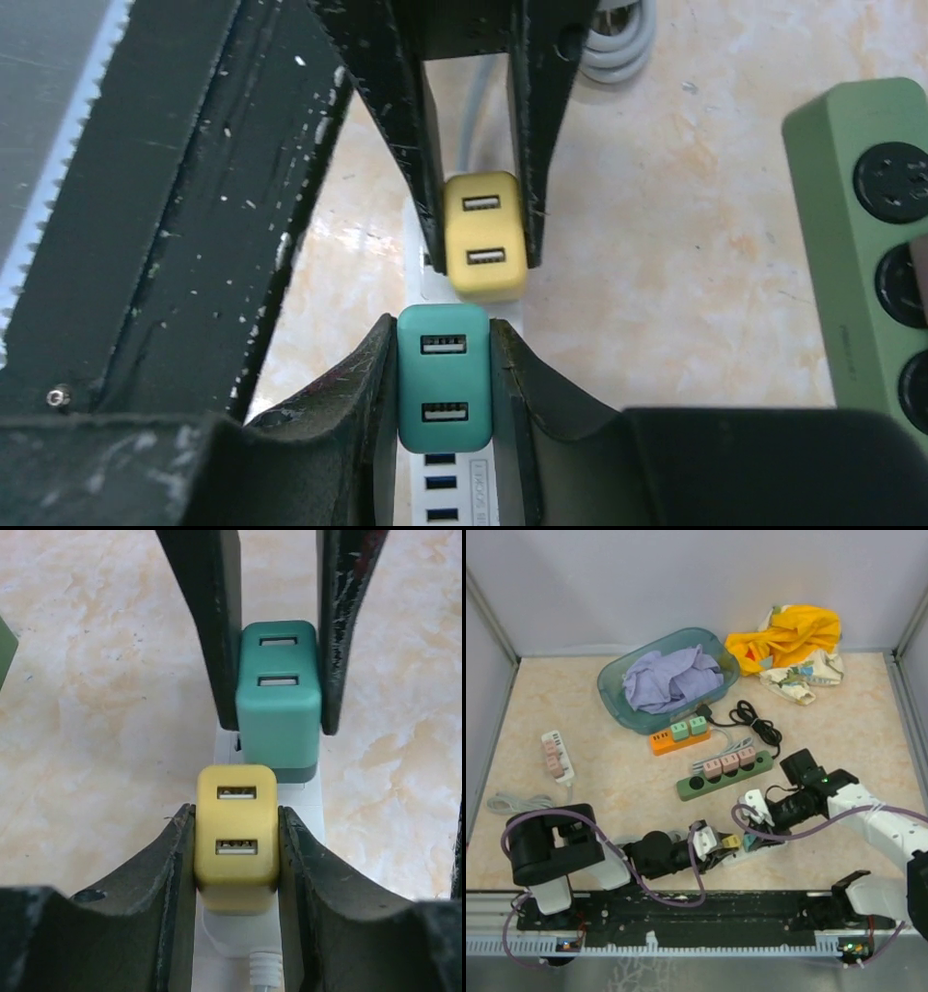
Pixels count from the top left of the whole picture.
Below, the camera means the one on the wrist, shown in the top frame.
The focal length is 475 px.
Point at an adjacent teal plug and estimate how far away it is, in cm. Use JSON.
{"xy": [442, 411], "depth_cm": 12.6}
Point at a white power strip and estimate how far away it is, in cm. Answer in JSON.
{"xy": [446, 502], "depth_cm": 20.6}
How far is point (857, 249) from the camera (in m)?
0.200
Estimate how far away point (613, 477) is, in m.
0.043
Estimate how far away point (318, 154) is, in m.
0.237
